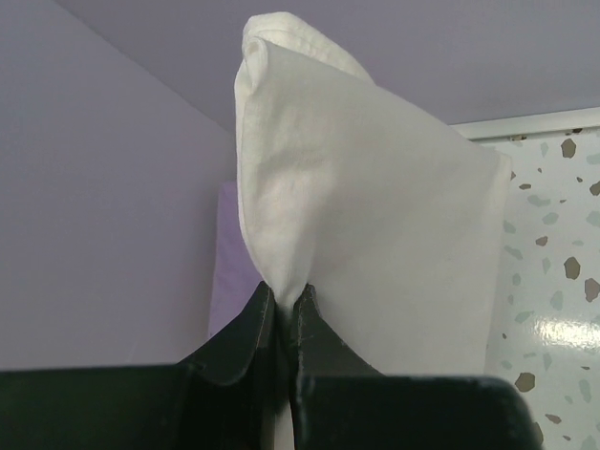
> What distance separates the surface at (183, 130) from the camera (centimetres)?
48.7 cm
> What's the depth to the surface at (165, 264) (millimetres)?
462 mm
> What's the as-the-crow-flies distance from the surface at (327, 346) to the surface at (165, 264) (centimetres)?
41.7 cm
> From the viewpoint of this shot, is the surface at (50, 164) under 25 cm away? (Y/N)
N
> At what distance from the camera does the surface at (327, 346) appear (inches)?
3.2 in
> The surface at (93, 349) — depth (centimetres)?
38.3 cm
